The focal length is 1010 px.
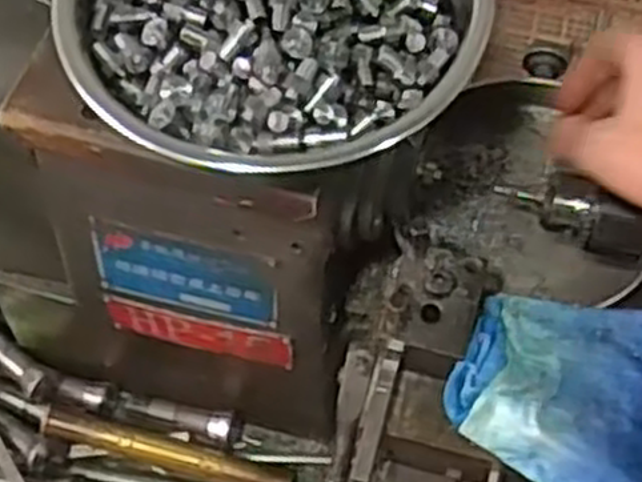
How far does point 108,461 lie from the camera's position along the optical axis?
66.1cm

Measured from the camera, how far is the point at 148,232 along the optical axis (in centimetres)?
51.2

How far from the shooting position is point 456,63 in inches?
15.36

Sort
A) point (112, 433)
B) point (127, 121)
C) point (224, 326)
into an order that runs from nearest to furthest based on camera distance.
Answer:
point (127, 121), point (224, 326), point (112, 433)

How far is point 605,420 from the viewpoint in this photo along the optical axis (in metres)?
0.43

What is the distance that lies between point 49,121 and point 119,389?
271 millimetres

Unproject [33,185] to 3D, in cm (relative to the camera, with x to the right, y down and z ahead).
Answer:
(-14.4, -2.8, 50.8)

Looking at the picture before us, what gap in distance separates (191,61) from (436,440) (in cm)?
19.9

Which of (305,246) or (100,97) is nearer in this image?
(100,97)

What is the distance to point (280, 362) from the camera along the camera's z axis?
0.58m

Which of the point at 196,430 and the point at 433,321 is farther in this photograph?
the point at 196,430

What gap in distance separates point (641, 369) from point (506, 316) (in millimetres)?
64

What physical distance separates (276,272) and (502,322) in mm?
119

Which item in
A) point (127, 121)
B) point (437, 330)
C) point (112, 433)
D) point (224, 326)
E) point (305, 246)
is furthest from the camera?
point (112, 433)

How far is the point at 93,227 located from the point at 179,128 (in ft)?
0.49

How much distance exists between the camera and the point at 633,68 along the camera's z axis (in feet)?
1.36

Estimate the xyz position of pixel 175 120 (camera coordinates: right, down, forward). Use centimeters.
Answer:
(-5.5, -4.6, 38.4)

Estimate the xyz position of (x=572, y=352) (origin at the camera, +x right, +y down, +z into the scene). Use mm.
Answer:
(114, 50, 455)

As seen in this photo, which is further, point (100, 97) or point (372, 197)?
point (372, 197)

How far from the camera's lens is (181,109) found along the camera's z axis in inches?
15.15

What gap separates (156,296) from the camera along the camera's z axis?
21.69 inches

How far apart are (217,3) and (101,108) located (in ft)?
0.20

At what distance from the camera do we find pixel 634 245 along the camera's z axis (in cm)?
46.6
